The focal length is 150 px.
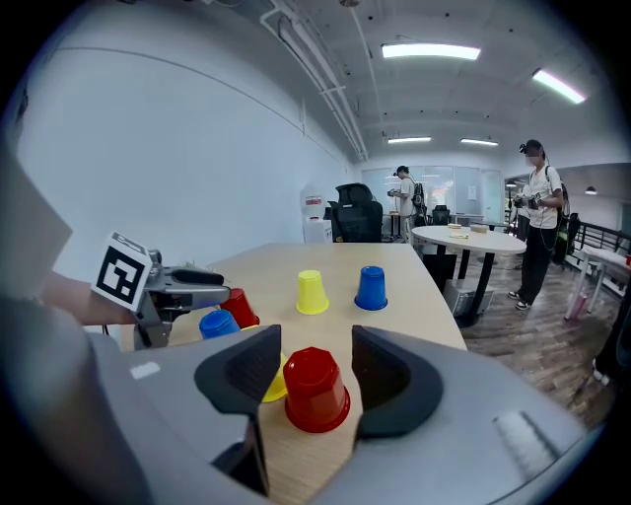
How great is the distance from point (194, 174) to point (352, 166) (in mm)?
5227

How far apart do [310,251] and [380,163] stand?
5.290 metres

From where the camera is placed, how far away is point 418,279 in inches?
14.80

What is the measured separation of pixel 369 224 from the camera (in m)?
1.150

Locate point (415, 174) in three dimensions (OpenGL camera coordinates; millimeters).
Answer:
(3368, 2632, -4110)

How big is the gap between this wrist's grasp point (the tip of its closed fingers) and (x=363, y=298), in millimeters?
217

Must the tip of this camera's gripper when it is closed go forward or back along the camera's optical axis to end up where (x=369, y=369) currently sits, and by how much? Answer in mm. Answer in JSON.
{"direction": "back", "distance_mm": 35}

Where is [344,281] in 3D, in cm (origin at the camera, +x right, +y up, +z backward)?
(8.5, -8.5, -42.4)

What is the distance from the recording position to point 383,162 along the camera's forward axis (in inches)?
173.72

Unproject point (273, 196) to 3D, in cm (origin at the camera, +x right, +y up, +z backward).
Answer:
(-40.4, 54.1, -136.9)

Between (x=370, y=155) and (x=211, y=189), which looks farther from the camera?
(x=370, y=155)

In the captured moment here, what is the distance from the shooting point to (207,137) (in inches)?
28.07

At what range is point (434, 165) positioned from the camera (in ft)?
12.231

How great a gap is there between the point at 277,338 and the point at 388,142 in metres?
5.025

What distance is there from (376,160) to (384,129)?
106.1 centimetres

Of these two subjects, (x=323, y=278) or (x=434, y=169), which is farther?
(x=434, y=169)

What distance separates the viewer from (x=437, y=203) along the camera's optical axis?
159.74 inches

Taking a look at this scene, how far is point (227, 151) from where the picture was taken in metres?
0.871

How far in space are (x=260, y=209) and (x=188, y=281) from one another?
44.59 inches

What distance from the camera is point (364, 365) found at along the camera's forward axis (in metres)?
0.076

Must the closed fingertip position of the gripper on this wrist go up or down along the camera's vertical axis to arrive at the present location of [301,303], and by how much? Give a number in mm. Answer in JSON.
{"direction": "down", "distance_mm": 54}

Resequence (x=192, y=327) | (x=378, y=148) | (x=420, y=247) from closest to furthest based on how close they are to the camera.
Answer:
(x=192, y=327), (x=420, y=247), (x=378, y=148)

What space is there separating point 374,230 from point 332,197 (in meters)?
1.981

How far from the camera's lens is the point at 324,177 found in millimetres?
2537

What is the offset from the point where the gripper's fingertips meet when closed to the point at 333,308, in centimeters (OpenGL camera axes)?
(4.7, -6.9, -20.5)

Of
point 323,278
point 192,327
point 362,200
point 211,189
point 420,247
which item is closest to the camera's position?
point 192,327

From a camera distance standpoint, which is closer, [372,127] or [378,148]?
[372,127]
